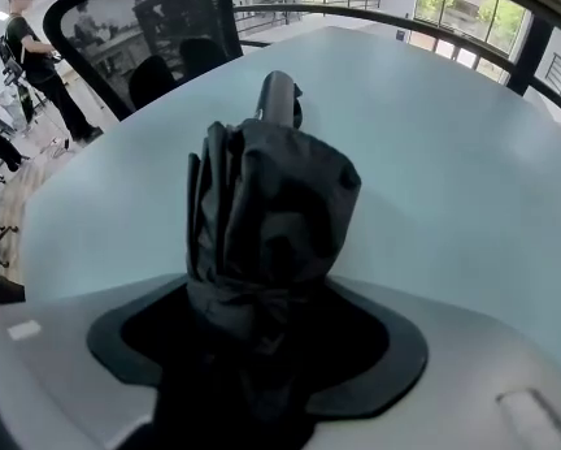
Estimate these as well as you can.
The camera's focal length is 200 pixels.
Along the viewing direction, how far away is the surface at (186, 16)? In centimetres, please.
28.9cm
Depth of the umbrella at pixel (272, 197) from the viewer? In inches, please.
3.4in
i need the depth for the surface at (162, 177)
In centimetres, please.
15.5cm
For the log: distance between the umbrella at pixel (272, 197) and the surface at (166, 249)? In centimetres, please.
9.1cm
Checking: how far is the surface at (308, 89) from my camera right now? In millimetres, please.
212mm
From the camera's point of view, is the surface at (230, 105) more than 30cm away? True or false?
False
